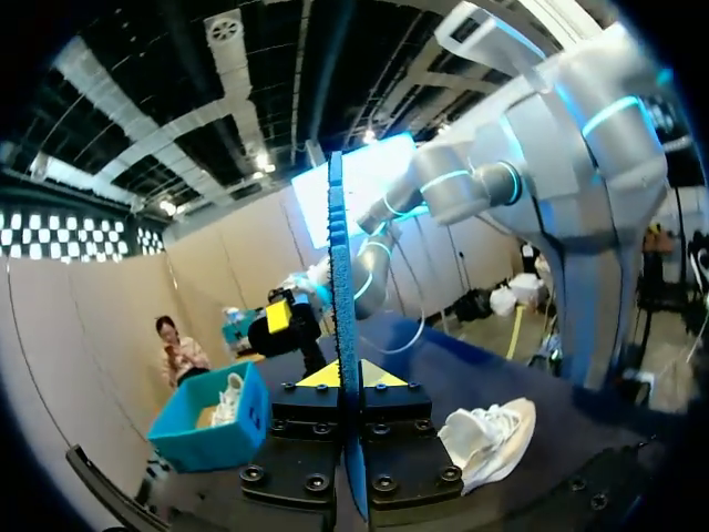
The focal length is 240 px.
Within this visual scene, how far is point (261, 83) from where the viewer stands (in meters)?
2.780

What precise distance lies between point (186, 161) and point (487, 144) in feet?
17.832

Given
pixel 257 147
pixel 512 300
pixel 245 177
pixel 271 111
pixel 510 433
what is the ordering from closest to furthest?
pixel 510 433, pixel 512 300, pixel 271 111, pixel 257 147, pixel 245 177

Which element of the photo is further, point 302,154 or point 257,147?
point 302,154

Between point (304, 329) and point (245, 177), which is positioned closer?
point (304, 329)

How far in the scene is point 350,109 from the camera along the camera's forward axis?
4.346m

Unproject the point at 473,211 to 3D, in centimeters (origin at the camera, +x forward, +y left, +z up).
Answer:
(45.0, -26.3, 13.1)

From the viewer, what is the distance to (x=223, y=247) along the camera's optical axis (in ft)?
7.446

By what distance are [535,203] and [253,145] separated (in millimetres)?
5438

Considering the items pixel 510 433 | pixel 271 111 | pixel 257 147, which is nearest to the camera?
pixel 510 433

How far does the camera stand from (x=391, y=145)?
1.570m

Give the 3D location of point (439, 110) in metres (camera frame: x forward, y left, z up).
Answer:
(4.642, -2.214, 4.108)

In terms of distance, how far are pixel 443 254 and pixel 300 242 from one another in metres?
1.522

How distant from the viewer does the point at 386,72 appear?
10.833ft

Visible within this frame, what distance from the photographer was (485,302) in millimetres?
2176

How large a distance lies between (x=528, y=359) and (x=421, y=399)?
1.849 metres

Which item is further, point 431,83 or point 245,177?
point 245,177

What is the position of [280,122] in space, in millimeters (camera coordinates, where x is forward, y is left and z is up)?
(4073, 1514, 3153)

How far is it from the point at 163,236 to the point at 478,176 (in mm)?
8005

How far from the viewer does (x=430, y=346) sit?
0.727 meters

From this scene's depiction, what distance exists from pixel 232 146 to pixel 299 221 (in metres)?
3.646

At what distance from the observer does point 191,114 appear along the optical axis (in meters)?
2.553

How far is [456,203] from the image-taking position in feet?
1.425
